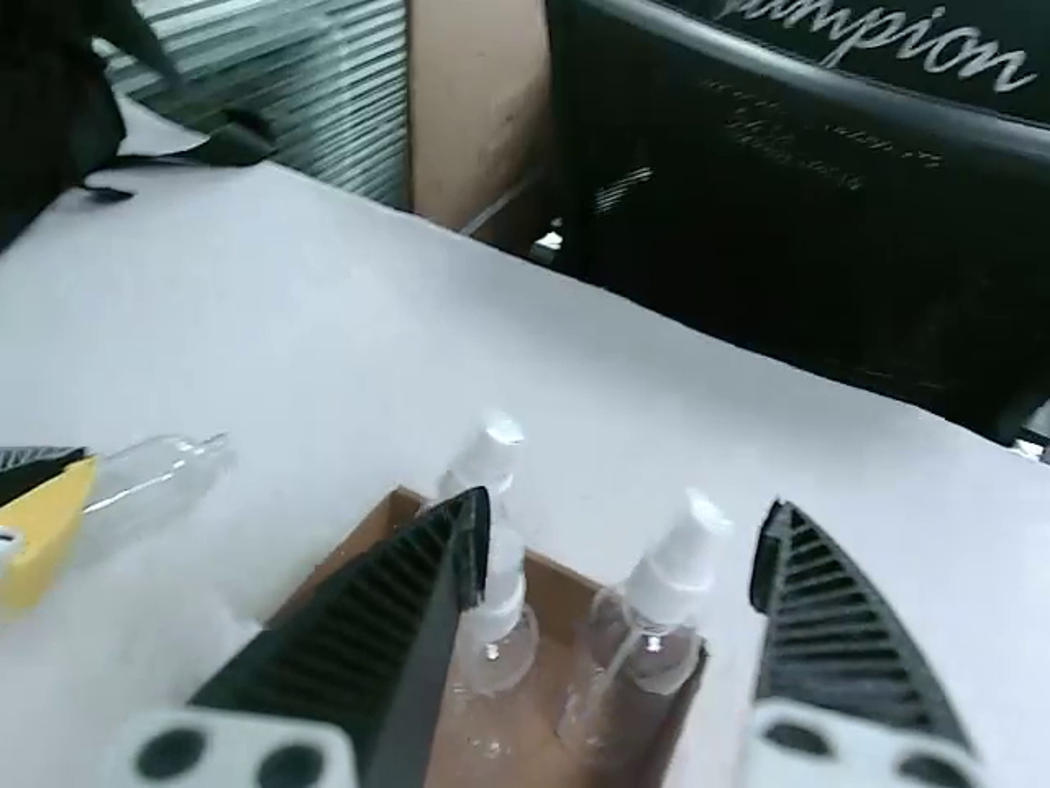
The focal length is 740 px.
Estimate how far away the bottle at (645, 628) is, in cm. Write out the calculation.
Real size ≈ 4.2 cm
Edges: (591, 606), (700, 650)
Size in pixels = √((700 - 591)² + (650 - 606)²) = 118 px
Depth = focal length × real size / size in pixels = 740 × 4.2 / 118 = 26.3 cm
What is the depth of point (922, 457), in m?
0.448
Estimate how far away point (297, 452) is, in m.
0.406
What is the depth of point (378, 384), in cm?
45.0
